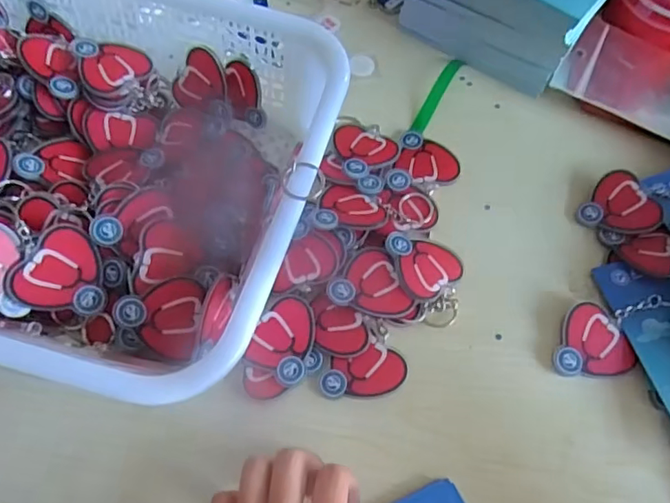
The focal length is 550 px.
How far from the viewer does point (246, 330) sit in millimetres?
285

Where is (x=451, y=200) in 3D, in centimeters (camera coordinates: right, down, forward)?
(8.7, -3.8, 40.8)

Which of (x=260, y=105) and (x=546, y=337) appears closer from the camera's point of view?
(x=546, y=337)

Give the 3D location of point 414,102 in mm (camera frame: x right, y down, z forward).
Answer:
(66, -122, 450)

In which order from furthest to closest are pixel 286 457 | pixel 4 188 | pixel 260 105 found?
1. pixel 260 105
2. pixel 4 188
3. pixel 286 457

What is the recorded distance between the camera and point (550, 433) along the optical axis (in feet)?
1.104

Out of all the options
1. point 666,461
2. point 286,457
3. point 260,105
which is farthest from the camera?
point 260,105

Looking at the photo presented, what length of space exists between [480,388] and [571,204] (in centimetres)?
15.9

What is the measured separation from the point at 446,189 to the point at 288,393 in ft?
0.616

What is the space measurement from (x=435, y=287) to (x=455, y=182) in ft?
0.305

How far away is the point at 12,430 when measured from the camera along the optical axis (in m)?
0.335

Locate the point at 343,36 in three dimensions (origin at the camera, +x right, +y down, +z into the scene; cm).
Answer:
(0.8, -18.7, 48.3)

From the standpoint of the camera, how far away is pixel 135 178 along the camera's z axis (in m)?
0.378

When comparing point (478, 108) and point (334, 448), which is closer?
point (334, 448)

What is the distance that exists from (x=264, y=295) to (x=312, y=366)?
0.079 metres

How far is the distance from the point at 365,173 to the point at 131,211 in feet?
0.530

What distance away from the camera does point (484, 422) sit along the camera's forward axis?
337 mm

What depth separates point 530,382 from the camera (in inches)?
13.72

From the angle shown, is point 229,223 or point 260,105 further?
point 260,105

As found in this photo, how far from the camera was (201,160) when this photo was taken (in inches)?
15.18

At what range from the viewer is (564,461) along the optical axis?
330 mm

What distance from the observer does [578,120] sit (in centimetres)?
44.3

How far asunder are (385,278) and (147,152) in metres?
0.190
